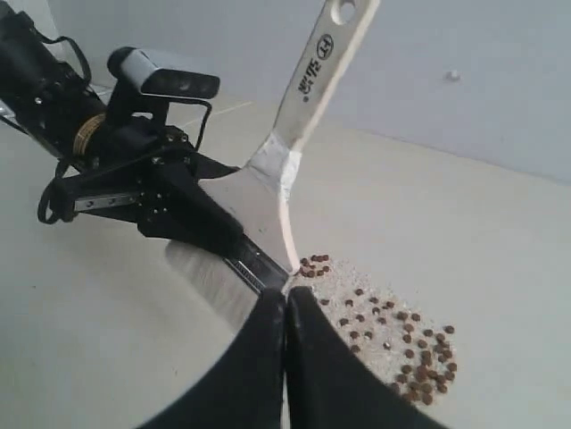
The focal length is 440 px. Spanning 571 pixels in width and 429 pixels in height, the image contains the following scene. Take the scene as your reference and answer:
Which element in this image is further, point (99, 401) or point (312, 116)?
point (99, 401)

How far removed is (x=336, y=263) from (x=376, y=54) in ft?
1.37

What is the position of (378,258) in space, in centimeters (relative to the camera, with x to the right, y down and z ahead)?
(10.8, 7.0, 50.2)

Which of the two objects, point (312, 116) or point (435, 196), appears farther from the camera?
point (435, 196)

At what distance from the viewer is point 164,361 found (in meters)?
0.40

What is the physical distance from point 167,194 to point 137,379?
19.1 centimetres

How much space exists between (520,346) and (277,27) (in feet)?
2.42

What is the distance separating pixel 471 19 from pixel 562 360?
45.6 cm

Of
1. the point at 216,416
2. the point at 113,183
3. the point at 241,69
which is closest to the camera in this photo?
the point at 216,416

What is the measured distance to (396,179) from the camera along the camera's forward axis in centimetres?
66.1

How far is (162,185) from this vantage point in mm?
295

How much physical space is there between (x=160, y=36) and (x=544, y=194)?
1071mm

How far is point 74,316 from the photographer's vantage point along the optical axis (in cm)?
46.1

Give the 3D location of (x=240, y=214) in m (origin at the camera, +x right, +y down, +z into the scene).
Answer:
(-0.028, 0.011, 0.280)

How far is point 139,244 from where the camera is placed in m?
0.57

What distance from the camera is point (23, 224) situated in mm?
636

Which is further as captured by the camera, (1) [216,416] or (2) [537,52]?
(2) [537,52]

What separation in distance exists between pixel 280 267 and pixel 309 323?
0.18m

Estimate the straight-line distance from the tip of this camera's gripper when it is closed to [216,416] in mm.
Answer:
58

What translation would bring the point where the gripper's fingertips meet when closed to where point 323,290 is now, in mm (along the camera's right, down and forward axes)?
(40, 64, 343)

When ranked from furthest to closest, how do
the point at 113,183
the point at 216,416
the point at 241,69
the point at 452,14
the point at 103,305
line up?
the point at 241,69 → the point at 452,14 → the point at 103,305 → the point at 113,183 → the point at 216,416

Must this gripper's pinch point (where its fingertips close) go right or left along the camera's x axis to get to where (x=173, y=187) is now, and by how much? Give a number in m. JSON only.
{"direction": "left", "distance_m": 0.074}

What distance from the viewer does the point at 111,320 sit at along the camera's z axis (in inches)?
17.83

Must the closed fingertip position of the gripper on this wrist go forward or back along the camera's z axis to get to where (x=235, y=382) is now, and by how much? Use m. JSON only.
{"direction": "back", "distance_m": 0.047}

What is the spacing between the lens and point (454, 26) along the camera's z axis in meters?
0.64

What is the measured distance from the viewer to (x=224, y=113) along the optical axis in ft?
3.28

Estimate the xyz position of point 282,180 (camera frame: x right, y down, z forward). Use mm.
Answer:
(-1, -10, 259)
